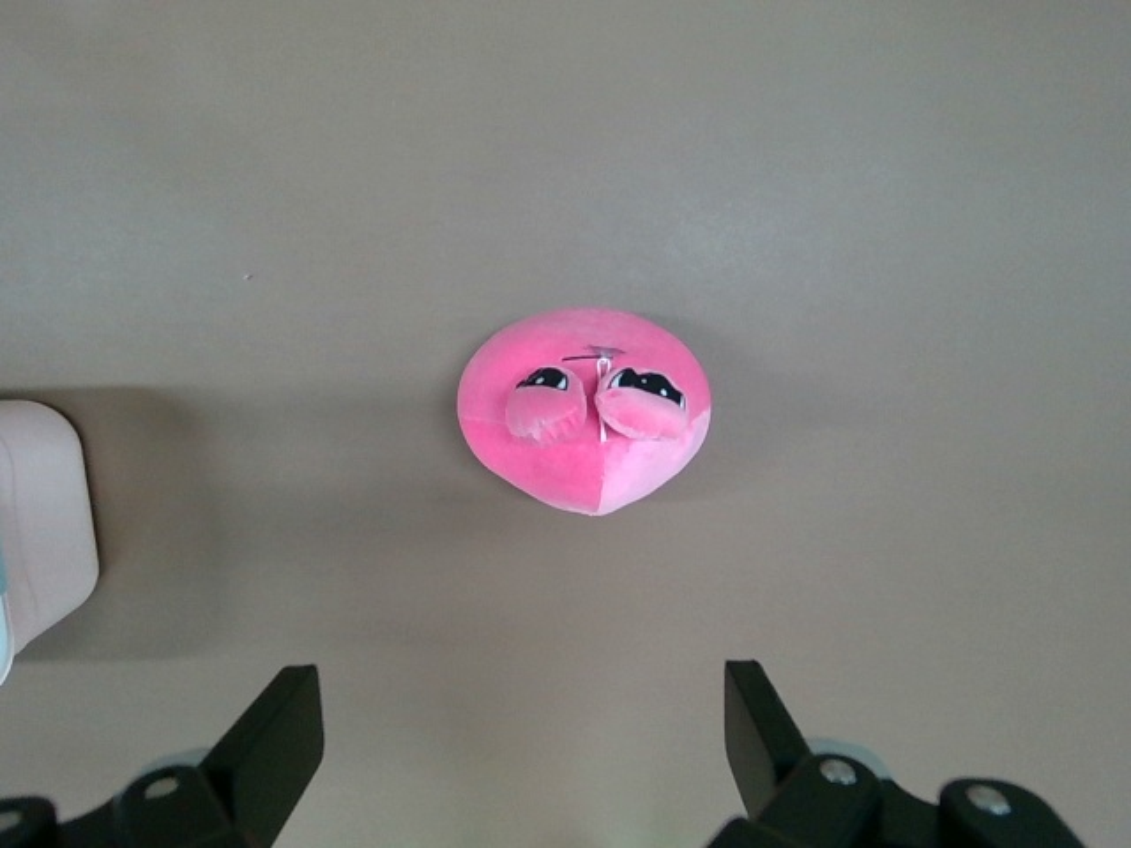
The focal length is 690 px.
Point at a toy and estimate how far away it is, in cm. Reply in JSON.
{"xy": [584, 405], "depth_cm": 41.2}
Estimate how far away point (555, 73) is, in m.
0.55
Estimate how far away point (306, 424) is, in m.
0.60
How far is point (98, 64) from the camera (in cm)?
55.4
